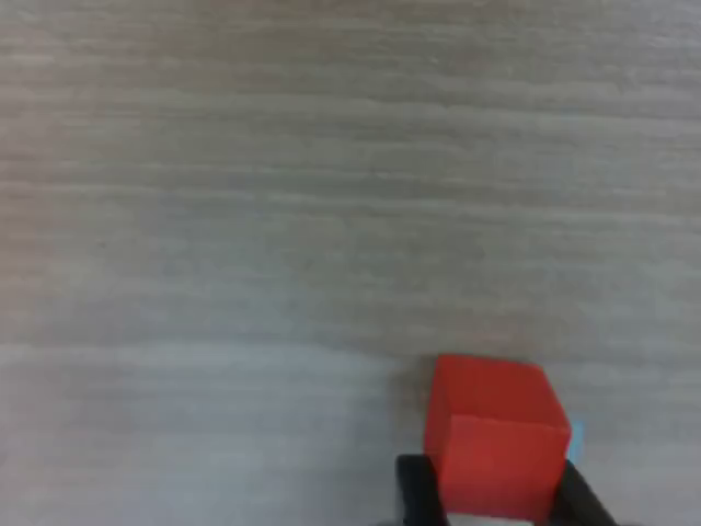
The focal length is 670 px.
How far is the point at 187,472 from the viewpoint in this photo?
0.18 meters

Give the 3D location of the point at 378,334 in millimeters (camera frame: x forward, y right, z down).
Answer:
(163, 7, 17)

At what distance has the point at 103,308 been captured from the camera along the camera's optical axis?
163mm

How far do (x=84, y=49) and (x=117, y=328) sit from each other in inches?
2.55

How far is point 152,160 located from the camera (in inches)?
5.84

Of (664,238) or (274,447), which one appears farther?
(274,447)

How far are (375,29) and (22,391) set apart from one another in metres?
0.12

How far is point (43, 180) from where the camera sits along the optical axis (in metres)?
0.15

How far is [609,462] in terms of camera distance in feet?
0.58

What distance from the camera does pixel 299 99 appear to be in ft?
0.47

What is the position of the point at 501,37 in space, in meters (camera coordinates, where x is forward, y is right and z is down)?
(0.137, 0.031, -0.046)

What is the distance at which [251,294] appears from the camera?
16.0cm

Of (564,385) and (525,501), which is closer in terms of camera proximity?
(525,501)

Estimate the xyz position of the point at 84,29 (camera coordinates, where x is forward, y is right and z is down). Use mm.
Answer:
(138, -54, -48)

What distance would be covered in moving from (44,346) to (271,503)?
72 mm

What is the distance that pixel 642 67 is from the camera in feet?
0.46

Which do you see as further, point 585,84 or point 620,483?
point 620,483

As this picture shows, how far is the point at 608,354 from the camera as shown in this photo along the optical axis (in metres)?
0.16

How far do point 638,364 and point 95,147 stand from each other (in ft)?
0.45

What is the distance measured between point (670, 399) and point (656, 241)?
0.04 m

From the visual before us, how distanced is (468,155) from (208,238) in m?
0.06
